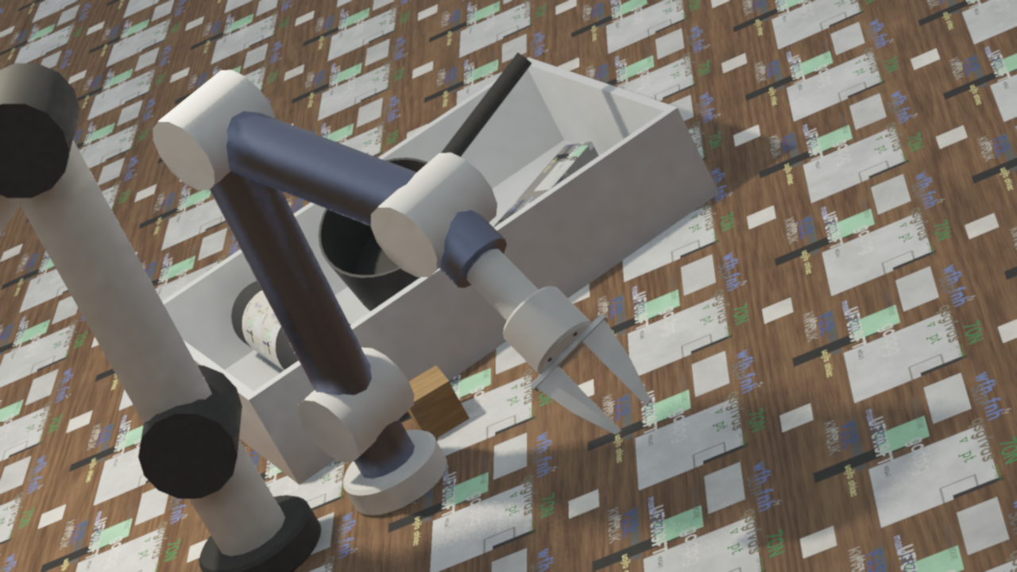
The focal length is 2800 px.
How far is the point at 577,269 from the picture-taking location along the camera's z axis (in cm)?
320.6

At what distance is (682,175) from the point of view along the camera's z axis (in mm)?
3239

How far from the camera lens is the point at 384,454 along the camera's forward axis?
2.952 metres

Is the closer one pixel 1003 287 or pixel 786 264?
pixel 1003 287

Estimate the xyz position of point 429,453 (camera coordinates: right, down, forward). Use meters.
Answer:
(-0.084, 0.177, 2.964)

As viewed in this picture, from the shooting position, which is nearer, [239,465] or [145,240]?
[239,465]

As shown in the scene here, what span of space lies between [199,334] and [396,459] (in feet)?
1.861

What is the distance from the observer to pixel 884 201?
305.6cm

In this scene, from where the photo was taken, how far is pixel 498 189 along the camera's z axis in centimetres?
356.3

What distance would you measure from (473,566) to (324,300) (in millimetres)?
319

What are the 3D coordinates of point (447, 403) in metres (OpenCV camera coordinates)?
(-0.066, 0.129, 3.052)

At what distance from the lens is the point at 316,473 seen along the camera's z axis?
3122 millimetres

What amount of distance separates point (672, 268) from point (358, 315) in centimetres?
46.2

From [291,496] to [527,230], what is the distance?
414mm

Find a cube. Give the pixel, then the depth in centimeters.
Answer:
(435,403), 304.8 centimeters

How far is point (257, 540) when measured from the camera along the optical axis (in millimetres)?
2952

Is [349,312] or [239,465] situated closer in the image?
[239,465]

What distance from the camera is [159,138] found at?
2.785 meters
